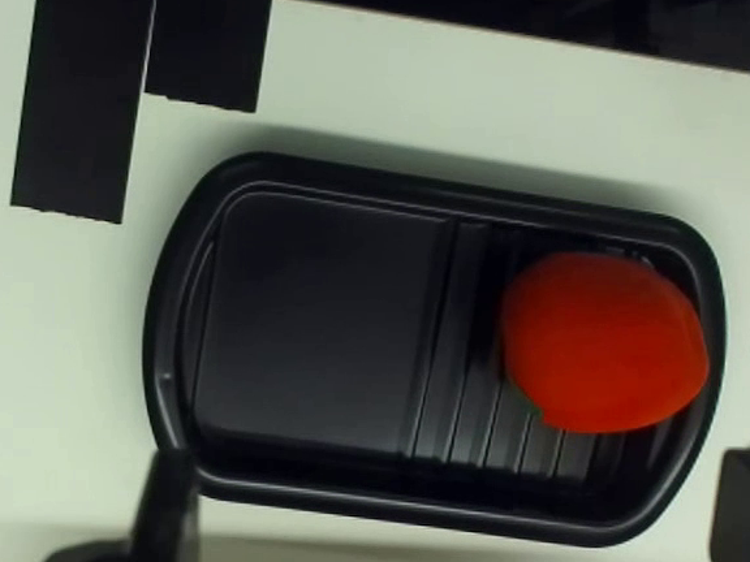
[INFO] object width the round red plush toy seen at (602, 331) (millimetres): 79
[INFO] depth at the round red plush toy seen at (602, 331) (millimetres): 382
